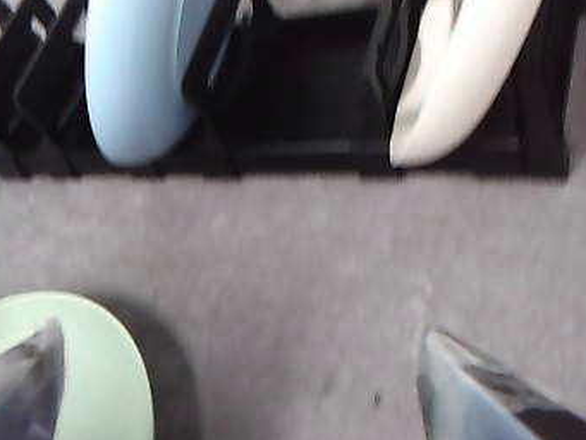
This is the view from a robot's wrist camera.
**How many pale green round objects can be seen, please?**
Just one

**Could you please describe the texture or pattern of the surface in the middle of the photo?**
It looks mostly plain, with a faint, blurry mottling and a small dark speck near the bottom.

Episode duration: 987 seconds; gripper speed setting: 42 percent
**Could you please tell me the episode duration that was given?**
987 seconds

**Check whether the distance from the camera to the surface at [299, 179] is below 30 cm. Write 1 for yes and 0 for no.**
0

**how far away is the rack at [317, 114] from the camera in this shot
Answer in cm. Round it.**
44 cm

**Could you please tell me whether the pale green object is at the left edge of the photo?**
Yes, the pale green object is at the left edge.

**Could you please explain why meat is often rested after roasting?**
Resting lets the juices settle back through the meat, so less is lost when it is carved.

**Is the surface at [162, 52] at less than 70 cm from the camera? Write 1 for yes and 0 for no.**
1

